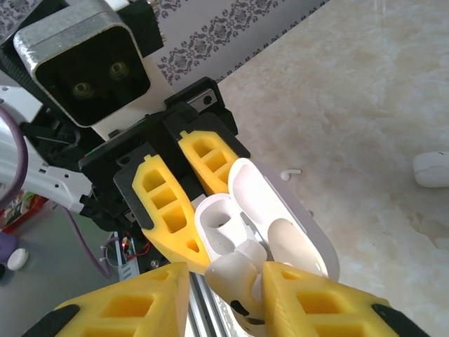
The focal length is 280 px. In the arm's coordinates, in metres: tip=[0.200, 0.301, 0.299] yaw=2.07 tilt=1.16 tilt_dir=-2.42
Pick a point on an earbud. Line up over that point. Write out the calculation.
Earbud: at (290, 172)
Spot straight below the gripper: (226, 275)
Offset right in the picture: about -0.018 m (measured in the arm's xy plane; from this camera angle, the point appears right of the landing spot)
Offset up in the picture: about 0.238 m
Picture right, in the arm's axes = (cos(yaw), sin(yaw)) = (cos(2.07), sin(2.07)) = (-0.479, 0.878)
Picture up, in the arm's axes = (-sin(yaw), cos(yaw)) = (-0.878, -0.479)
Move = offset right * picture right + offset up * picture up = -0.018 * (-0.479, 0.878) + 0.238 * (-0.878, -0.479) = (-0.200, -0.130) m
Target = tip + move = (0.200, 0.301) + (-0.200, -0.130) = (0.000, 0.171) m
Distance to move = sqrt((-0.200)^2 + (-0.130)^2) = 0.239 m
Lined up before the move (within 0.02 m)? 0.239 >= 0.02, so no
